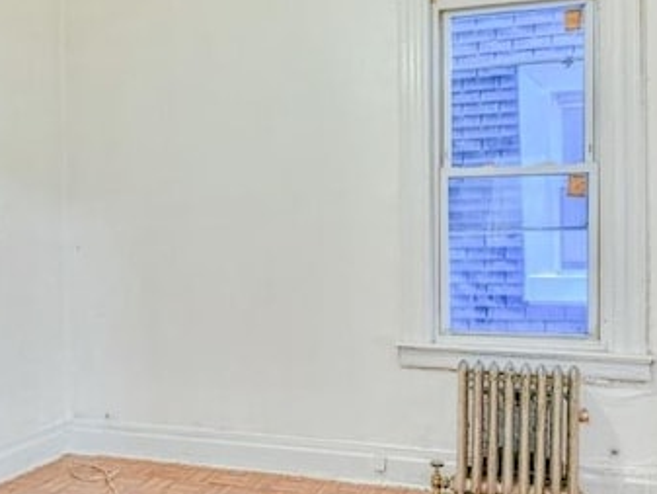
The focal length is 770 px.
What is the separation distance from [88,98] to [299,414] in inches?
79.7

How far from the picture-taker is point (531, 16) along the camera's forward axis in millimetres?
3682

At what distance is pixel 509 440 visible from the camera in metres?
3.36

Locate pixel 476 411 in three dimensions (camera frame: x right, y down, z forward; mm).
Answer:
(635, 714, 3415)

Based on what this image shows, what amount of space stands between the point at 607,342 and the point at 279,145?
68.5 inches

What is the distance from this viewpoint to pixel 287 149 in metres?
3.82

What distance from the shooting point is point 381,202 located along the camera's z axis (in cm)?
371

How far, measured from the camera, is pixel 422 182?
3670 millimetres

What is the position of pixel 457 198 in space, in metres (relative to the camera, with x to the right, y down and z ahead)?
(0.59, -0.22, 3.72)

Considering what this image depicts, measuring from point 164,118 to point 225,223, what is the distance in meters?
0.65

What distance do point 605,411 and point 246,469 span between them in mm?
1684

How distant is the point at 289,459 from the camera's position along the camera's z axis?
3.78m

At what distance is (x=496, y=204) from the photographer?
368cm

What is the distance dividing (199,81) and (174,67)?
17cm

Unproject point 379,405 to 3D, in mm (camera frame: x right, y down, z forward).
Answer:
(237, 758, 3708)

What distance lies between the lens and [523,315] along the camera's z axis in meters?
3.65

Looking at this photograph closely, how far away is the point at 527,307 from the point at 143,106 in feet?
7.11

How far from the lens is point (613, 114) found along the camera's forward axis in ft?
11.5
